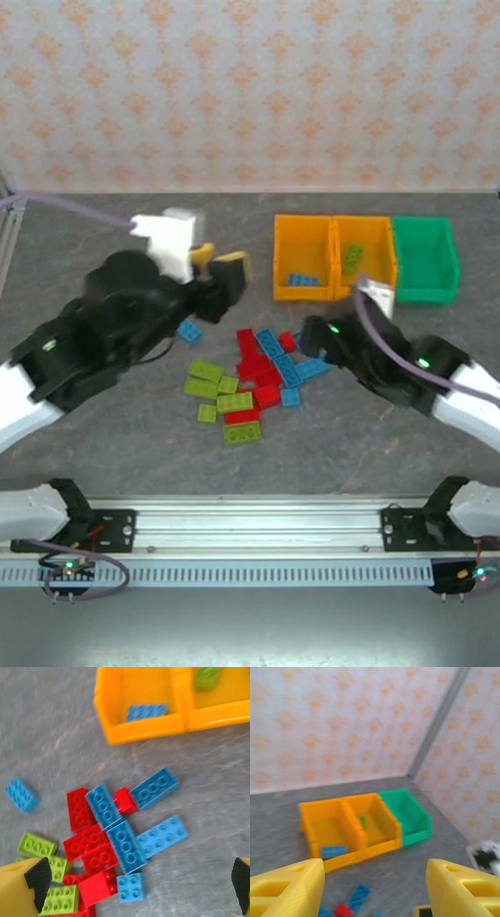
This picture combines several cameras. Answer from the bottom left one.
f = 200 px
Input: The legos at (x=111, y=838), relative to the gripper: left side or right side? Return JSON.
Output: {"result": "left"}
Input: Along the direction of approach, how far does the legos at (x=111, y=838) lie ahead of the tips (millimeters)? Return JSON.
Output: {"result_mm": 155}
